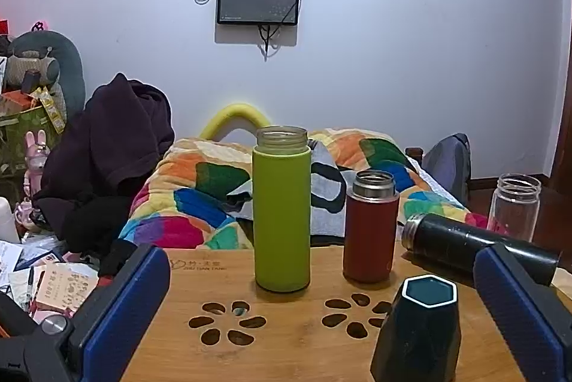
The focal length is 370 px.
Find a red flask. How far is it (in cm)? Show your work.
Location: (371, 228)
Endpoints: (344, 225), (396, 228)
Size in pixels = √((396 − 344)² + (228 − 225)²) = 52 px
True size ≈ 5.9 cm
Distance from the camera = focal length × true size ÷ size in pixels = 370 × 5.9 ÷ 52 = 42.0 cm
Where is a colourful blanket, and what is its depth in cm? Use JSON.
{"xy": [203, 186], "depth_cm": 87.9}
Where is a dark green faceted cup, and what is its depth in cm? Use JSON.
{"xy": [417, 337], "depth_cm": 23.4}
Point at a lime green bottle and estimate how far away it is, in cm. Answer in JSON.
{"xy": [281, 210], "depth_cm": 37.0}
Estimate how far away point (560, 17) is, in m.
2.129
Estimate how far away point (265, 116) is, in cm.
191.8
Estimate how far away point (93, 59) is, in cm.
163.4
